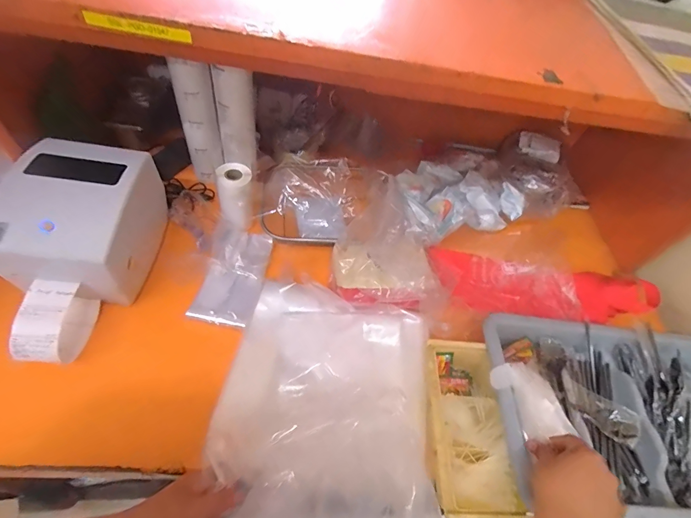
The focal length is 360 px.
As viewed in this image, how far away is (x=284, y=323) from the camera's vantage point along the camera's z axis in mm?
592

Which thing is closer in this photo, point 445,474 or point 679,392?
point 445,474

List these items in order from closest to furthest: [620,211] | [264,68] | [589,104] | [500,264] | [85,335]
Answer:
[264,68] < [589,104] < [85,335] < [500,264] < [620,211]

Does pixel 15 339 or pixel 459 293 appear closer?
pixel 15 339

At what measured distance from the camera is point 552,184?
0.831 meters

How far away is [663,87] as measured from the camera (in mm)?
500

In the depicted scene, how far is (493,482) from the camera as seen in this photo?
1.615 ft

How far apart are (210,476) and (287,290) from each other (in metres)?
0.301

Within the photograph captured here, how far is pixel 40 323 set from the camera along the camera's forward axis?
491 millimetres

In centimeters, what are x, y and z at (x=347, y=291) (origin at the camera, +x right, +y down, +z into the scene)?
(0.4, 5.5, 60.8)

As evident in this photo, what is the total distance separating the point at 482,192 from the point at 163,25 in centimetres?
61.6

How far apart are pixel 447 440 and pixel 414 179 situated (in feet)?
1.843

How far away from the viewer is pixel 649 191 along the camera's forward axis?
82.2cm

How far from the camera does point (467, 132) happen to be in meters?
1.079

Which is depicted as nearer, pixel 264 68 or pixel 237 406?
pixel 264 68

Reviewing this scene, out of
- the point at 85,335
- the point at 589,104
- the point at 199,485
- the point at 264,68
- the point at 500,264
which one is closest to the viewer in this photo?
the point at 199,485

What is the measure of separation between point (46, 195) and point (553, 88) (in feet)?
2.334

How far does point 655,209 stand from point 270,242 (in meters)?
0.855

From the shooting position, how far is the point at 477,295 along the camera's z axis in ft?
2.120

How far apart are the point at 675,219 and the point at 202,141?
3.268 feet

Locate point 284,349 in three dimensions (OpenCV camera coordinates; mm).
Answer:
(-97, 144, 564)

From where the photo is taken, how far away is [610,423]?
0.534 metres

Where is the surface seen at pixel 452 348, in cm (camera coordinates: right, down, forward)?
(17.2, 14.4, 57.2)
